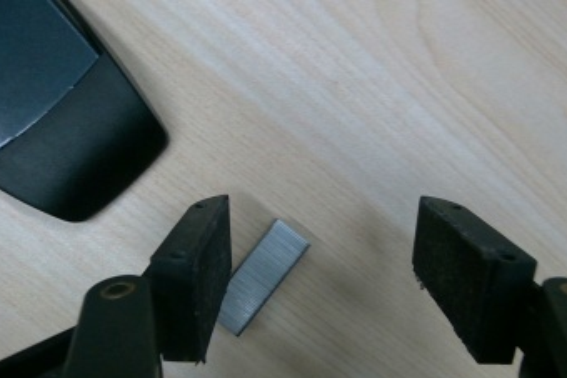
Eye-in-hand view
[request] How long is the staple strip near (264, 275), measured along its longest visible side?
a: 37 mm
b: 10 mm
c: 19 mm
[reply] a
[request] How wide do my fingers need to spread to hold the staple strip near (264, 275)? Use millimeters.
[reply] 13 mm
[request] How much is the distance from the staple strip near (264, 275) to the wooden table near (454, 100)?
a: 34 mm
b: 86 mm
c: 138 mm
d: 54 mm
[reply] b
